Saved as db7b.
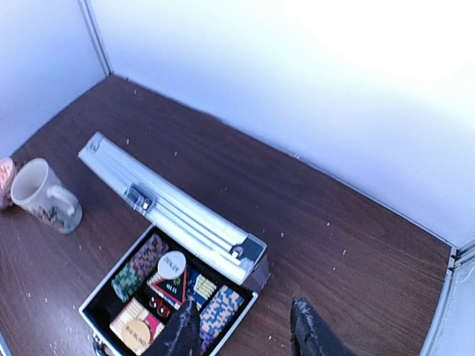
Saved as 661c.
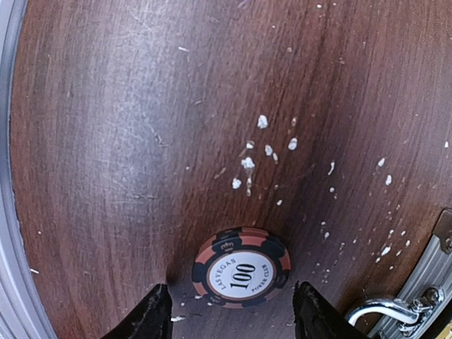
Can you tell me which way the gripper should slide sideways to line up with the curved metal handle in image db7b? left
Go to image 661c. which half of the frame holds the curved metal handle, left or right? right
